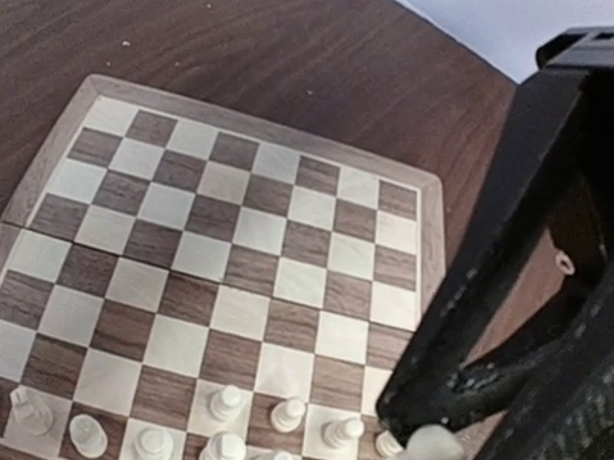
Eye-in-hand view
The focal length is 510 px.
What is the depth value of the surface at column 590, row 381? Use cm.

5.8 cm

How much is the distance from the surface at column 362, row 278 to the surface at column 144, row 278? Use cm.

13.5 cm

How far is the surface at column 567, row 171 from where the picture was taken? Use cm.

8.8 cm

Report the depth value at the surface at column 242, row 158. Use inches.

13.9 in

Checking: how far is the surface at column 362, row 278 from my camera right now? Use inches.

12.7 in

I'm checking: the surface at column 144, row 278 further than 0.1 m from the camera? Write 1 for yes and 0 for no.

1

